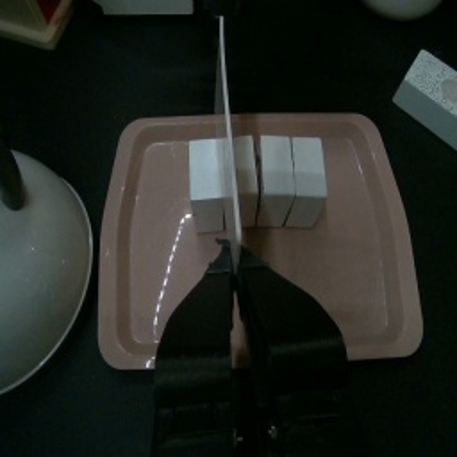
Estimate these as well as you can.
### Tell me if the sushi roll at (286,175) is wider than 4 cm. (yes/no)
no

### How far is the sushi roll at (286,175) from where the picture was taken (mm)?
177 mm

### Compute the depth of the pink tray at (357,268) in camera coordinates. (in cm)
20 cm

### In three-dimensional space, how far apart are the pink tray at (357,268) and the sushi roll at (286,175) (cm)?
8 cm

